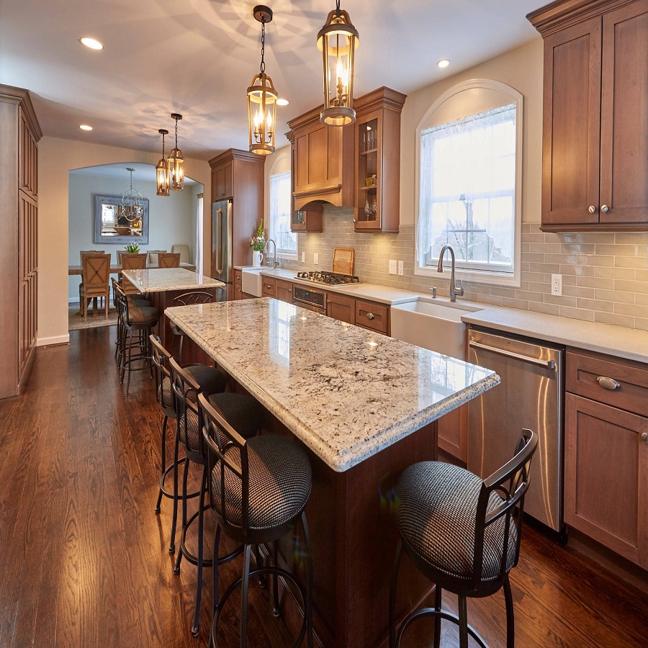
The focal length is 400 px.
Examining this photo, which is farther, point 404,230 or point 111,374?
point 111,374

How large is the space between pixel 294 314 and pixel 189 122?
3227 millimetres

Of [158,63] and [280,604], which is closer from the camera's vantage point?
[280,604]

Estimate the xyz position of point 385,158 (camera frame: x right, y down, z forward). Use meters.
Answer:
(0.53, -1.42, 3.45)

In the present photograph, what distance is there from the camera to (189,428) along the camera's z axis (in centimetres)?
157

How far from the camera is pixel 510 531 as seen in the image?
1.05 metres

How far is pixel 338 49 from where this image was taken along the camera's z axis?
1379 millimetres

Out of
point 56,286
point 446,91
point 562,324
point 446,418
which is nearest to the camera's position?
point 562,324

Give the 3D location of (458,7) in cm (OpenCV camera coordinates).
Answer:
(73, -173, 220)

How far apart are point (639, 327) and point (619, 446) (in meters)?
0.76

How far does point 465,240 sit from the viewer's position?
309 centimetres

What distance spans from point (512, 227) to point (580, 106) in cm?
83

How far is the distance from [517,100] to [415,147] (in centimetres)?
91

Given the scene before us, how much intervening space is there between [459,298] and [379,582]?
2.27m

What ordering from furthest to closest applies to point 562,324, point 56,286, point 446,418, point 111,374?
point 56,286
point 111,374
point 446,418
point 562,324

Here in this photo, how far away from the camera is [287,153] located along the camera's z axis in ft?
17.5

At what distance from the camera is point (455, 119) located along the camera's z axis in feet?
9.97

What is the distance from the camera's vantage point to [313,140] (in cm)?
408

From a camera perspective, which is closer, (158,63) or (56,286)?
(158,63)

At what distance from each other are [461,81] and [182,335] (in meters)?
2.83

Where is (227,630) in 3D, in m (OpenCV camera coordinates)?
(-0.35, 1.10, 1.45)

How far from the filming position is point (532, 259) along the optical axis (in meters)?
2.59

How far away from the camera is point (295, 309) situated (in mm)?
2498
